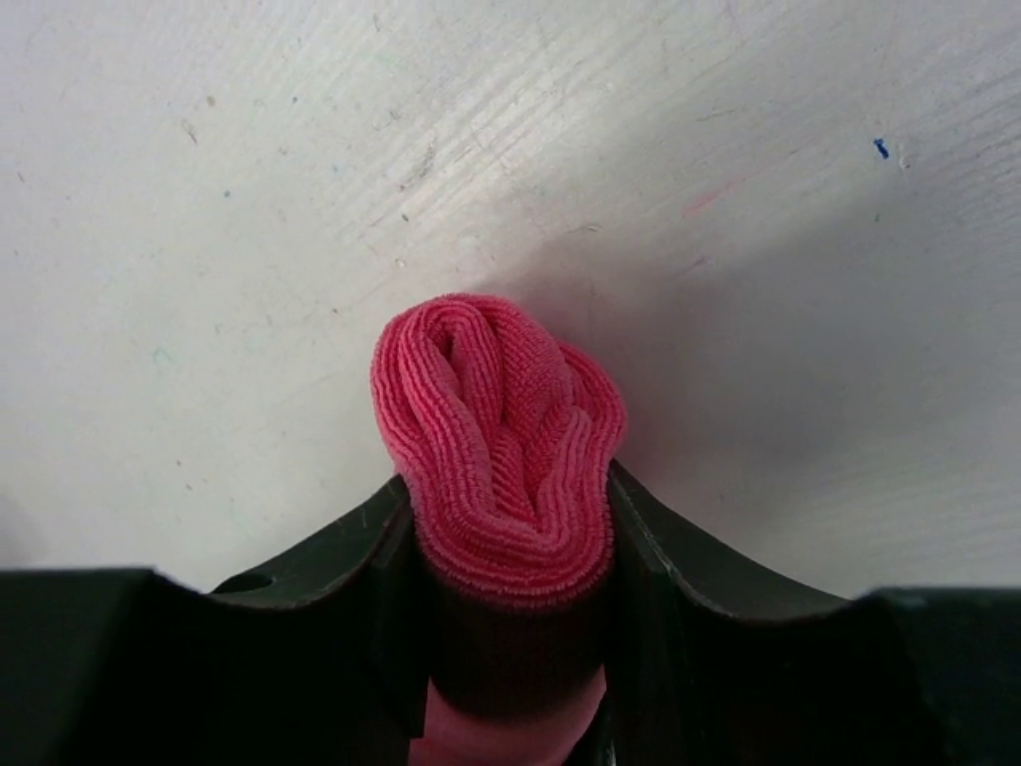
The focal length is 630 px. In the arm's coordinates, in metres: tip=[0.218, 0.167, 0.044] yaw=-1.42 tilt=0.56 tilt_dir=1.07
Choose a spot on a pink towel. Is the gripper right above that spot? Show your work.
Pink towel: pixel (501, 422)
Where the gripper would land: (577, 396)
Offset right in the picture ≈ 0.001 m
Offset up in the picture ≈ 0.020 m (as if seen from straight overhead; perspective puts the point's pixel below the landing spot)
Picture right, in the arm's axes = (cos(yaw), sin(yaw)) = (cos(-1.42), sin(-1.42)) = (0.150, -0.989)
Picture up, in the arm's axes = (-sin(yaw), cos(yaw)) = (0.989, 0.150)
Move = offset right × picture right + offset up × picture up = 0.001 × (0.150, -0.989) + 0.020 × (0.989, 0.150) = (0.020, 0.002) m
New position = tip + move = (0.218, 0.167) + (0.020, 0.002) = (0.238, 0.169) m
Distance to move = √(0.020² + 0.002²) = 0.02010 m
Lined up (within 0.02 m)? 0.02010 ≥ 0.02, so no
